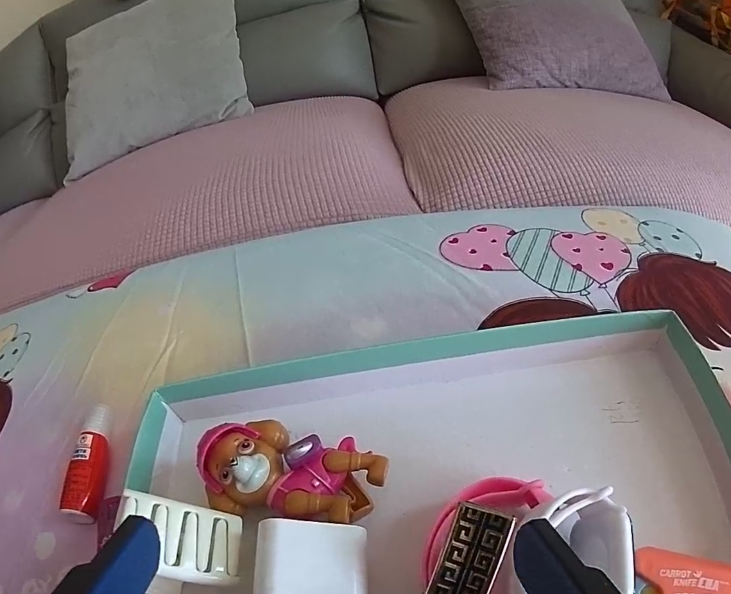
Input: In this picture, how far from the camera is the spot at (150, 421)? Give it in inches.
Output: That's 7.6 in.
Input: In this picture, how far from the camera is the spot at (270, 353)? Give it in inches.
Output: That's 9.9 in.
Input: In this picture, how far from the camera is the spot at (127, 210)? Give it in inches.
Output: That's 19.4 in.
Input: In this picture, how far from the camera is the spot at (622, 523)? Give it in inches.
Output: That's 4.5 in.
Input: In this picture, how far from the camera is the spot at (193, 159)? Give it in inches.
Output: That's 22.4 in.
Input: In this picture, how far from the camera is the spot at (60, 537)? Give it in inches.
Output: That's 6.7 in.
